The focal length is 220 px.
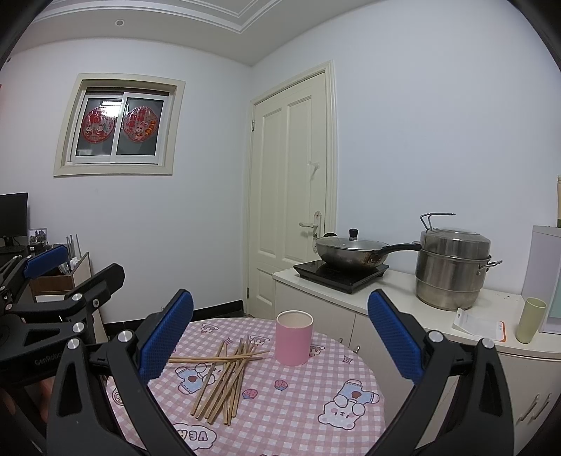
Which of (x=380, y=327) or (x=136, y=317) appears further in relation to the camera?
(x=136, y=317)

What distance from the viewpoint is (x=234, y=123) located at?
1696 millimetres

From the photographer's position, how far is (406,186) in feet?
2.731

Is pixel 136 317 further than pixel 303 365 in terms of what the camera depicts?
Yes

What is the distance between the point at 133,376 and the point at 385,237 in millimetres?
1042

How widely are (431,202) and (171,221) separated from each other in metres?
1.623

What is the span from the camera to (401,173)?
846mm

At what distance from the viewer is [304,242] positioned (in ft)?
4.423

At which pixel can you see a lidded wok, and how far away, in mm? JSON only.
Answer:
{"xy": [351, 251], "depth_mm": 706}

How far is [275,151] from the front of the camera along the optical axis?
1501mm

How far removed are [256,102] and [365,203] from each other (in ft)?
4.253

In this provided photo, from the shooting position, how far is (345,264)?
0.738m

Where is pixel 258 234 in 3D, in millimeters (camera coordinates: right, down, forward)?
(-171, 40, 1713)

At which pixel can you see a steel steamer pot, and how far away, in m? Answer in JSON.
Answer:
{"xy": [452, 267], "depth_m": 0.454}

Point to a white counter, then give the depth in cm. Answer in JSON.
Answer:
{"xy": [403, 298], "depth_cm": 59.4}

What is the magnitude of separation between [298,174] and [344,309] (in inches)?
37.56

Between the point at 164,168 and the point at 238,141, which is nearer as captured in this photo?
the point at 164,168

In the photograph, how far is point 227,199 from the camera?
175.7cm

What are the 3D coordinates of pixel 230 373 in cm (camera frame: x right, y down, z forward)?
(-9.9, 28.5, 35.7)

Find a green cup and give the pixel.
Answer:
(530, 320)

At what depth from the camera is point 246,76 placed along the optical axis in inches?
66.14
